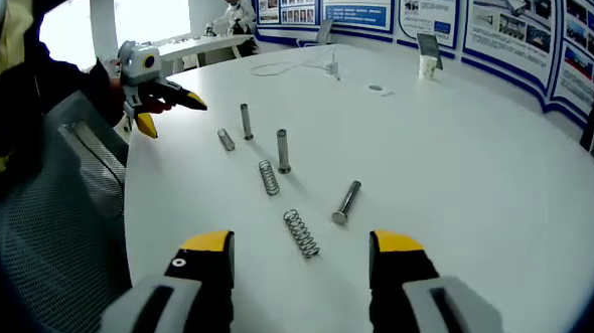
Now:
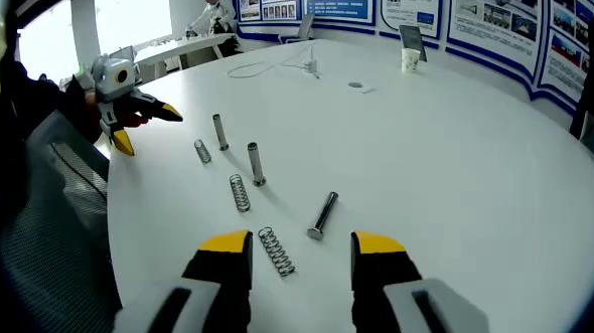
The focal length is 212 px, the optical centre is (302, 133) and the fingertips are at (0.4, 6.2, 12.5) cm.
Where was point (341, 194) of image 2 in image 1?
[363, 183]
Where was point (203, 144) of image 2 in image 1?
[227, 133]
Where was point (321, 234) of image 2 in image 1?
[346, 219]
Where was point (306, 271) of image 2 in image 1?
[329, 254]
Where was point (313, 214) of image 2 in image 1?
[337, 201]
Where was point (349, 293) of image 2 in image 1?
[368, 290]
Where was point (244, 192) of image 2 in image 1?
[273, 177]
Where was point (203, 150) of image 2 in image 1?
[227, 138]
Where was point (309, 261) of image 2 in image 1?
[333, 244]
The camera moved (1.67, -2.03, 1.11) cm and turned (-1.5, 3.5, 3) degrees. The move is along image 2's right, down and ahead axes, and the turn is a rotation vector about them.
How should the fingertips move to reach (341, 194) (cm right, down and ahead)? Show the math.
In image 1: (363, 183)
Lens distortion: small
With the camera's turn undone = (363, 183) rotated by (1.5, -3.5, -3) degrees = (351, 174)
Shift in y = 174 - 194 = -20 px
Pixels from centre = 174 - 133 = 41 px
Depth = (focal length * move down - pixels from centre * move ahead) / shift = (212 * (-2.03) - 41 * 1.11) / (-20) = (-430.36 - 45.51) / (-20) = -475.87 / (-20) = 23.8 cm
Right of the camera ≈ 4.6 cm
Down from the camera ≈ 7.1 cm
From the fingertips = (right, down, depth) - fingertips = (4.6, 7.1, 23.8) - (0.4, 6.2, 12.5) = (4.2, 0.9, 11.3) cm
Would the fingertips close on that exact spot? no
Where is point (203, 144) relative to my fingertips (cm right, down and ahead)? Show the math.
In image 1: (227, 133)
Lens distortion: too large to triangulate
Depth by eye ≈ 32.5 cm
Right of the camera ≈ -16.4 cm
Down from the camera ≈ 1.8 cm
From the fingertips = (right, down, depth) - fingertips = (-16.4, 1.8, 32.5) - (0.4, 6.2, 12.5) = (-16.8, -4.4, 20.0) cm
Would the fingertips close on that exact spot? no
